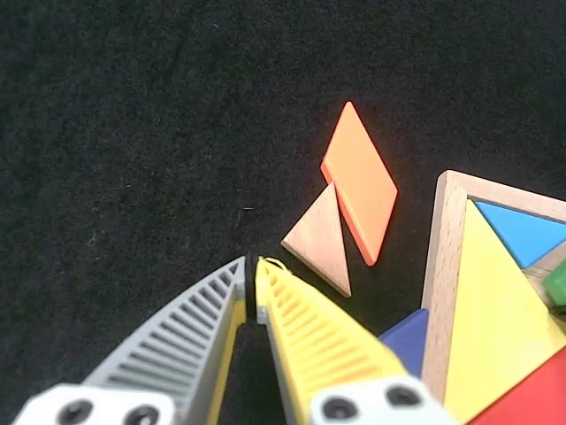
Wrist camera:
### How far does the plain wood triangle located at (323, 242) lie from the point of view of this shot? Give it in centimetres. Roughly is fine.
16 centimetres.

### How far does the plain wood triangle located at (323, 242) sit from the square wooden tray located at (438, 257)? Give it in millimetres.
48 millimetres.

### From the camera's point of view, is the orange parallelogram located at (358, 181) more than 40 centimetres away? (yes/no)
No.

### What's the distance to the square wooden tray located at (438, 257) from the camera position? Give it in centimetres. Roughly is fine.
17 centimetres.

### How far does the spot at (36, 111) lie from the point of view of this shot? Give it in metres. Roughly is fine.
0.17 metres.

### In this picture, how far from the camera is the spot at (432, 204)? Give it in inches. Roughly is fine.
7 inches.

